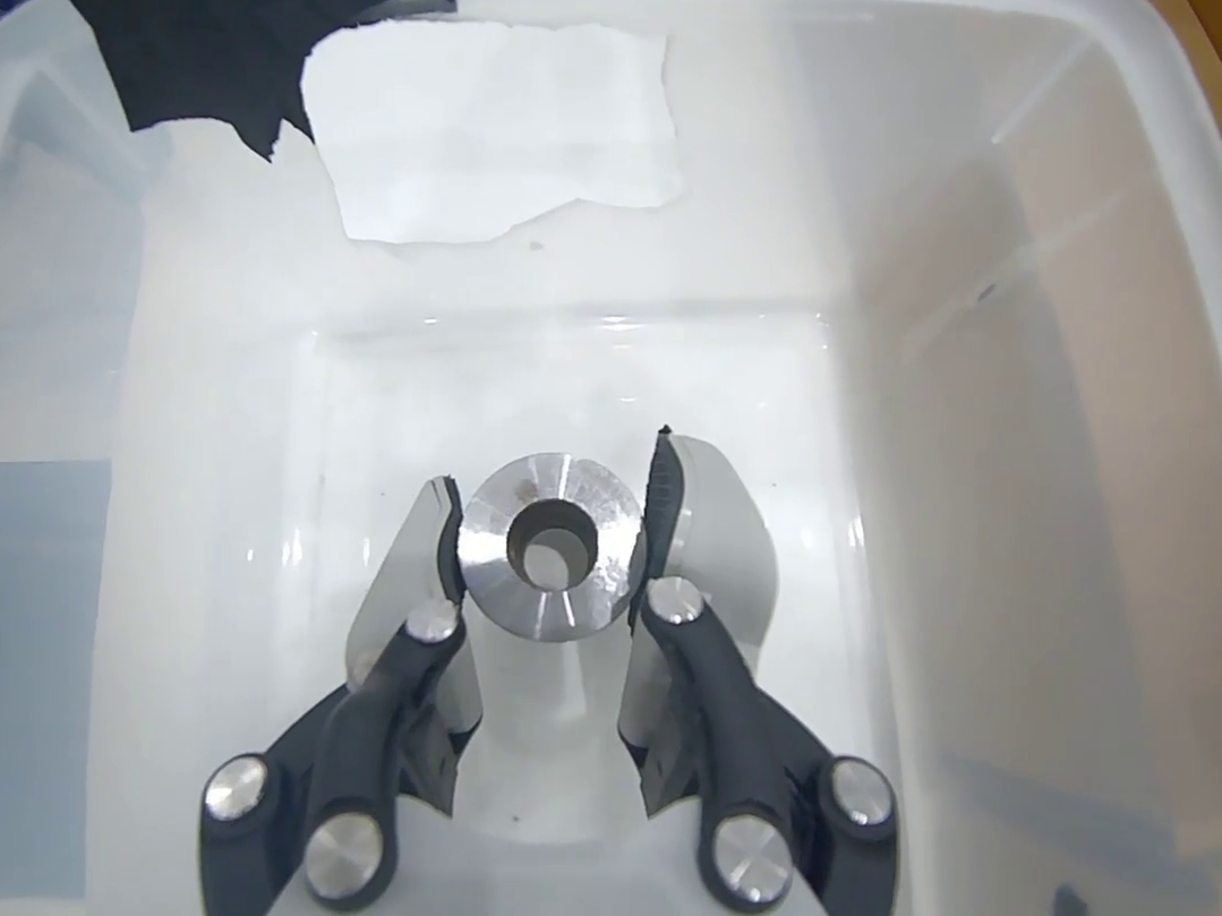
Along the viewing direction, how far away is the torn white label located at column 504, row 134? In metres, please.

0.106 metres

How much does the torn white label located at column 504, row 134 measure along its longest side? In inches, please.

2.7 inches

